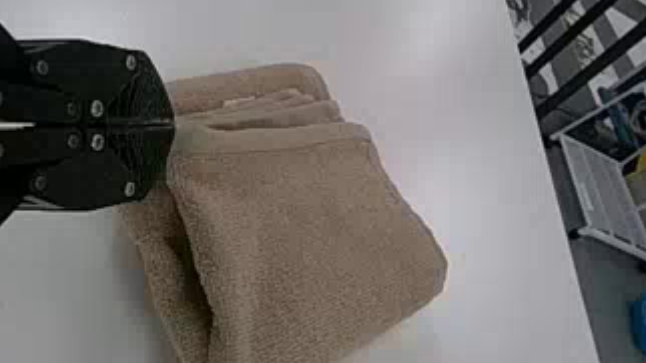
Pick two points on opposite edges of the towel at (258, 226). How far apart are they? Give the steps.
Actual size ≈ 17.9 cm
Endpoints: (150, 288), (379, 157)
Size in pixels = √((379 − 150)² + (288 − 157)²) = 264 px
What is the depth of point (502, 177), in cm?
45.4
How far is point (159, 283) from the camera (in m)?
0.236
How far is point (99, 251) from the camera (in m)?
0.248
